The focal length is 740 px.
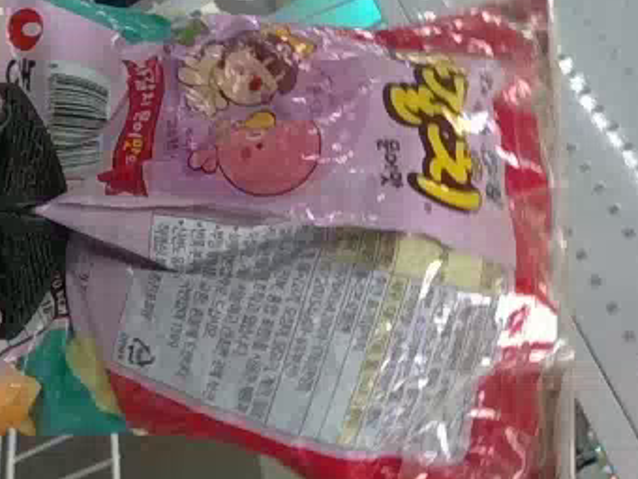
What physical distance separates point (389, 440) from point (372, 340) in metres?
0.025

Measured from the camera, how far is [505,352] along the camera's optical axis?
0.192 metres

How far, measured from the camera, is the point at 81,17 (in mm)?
196

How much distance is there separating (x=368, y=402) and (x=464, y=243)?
0.044 m

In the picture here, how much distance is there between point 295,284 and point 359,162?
1.29 inches

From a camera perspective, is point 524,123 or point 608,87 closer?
point 524,123

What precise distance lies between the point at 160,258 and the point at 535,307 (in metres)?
0.098

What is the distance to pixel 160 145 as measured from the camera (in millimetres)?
181

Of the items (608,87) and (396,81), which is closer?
(396,81)

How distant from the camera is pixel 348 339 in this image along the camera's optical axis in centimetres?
16.9

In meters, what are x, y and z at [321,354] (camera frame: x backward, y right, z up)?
(-0.167, 0.001, -0.026)

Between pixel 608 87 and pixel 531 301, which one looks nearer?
pixel 531 301

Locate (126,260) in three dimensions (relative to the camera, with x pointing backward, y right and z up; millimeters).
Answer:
(-170, -44, -5)

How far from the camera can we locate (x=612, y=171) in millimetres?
382

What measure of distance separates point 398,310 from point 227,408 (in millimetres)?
45

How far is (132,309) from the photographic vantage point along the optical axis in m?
0.169

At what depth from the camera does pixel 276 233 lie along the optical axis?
0.166 m

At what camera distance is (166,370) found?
0.168 metres

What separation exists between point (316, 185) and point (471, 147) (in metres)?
0.047

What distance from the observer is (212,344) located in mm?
167

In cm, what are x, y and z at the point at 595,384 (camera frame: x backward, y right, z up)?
(-32.9, 12.2, -6.4)
